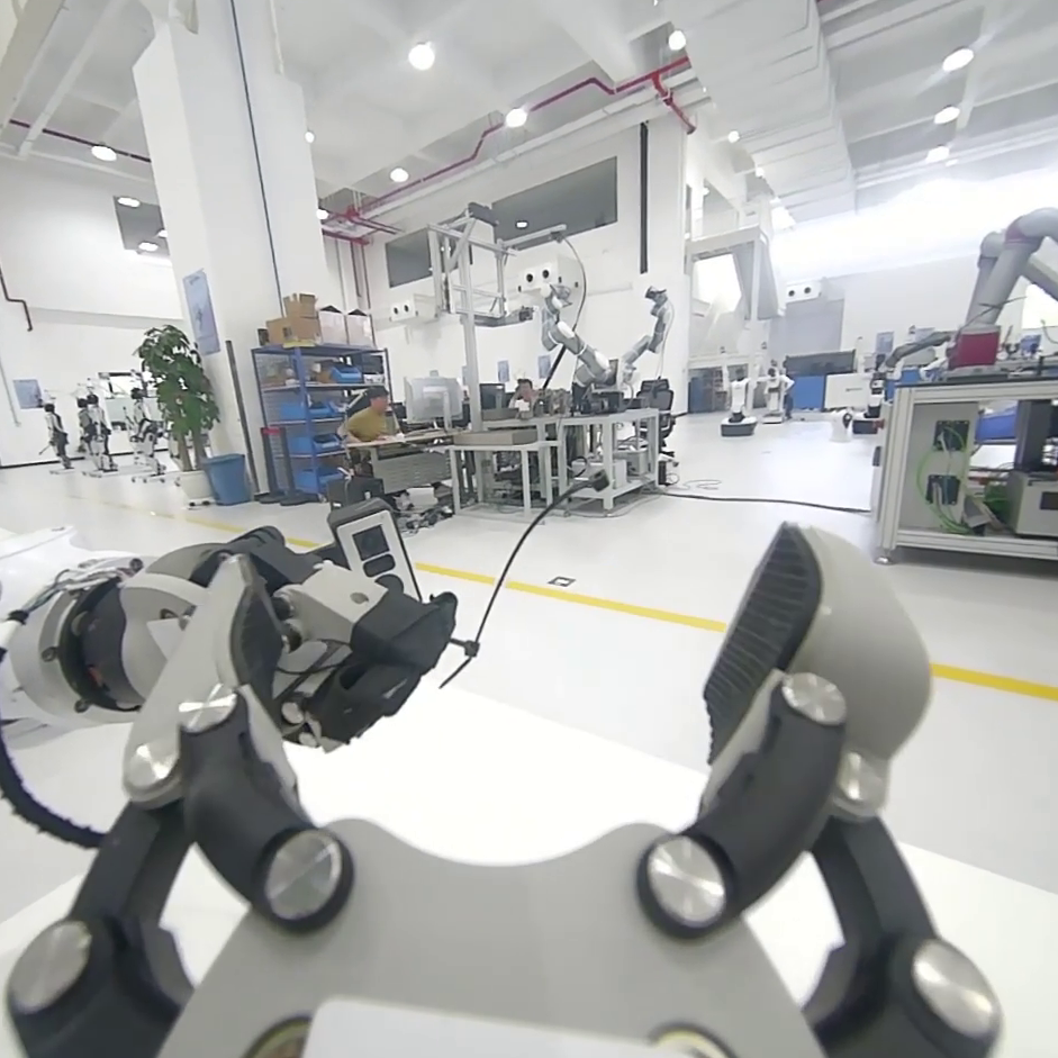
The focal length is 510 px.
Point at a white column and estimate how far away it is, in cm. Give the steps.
Location: (218, 109)
Edges: (168, 237), (316, 207)
Span in the image = √((316 - 168)² + (237 - 207)²) = 151 px
Actual span ≈ 124.0 cm
Depth = focal length · actual span / span in the image = 510 · 124.0 / 151 = 418.8 cm
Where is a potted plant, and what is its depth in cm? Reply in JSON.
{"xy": [169, 356], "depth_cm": 441.5}
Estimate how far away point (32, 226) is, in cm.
605.2
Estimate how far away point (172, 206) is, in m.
4.135
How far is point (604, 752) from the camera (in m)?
0.526
